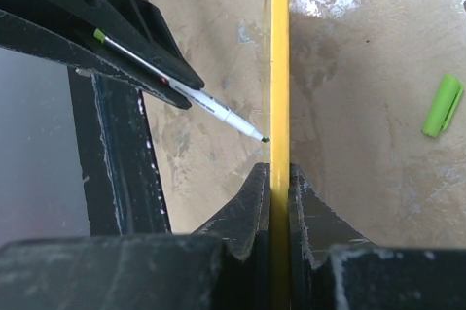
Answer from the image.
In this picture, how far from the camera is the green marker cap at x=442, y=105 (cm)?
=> 25.0 cm
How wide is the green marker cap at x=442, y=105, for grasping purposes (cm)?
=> 1.6 cm
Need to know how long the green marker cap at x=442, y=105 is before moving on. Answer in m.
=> 0.041 m
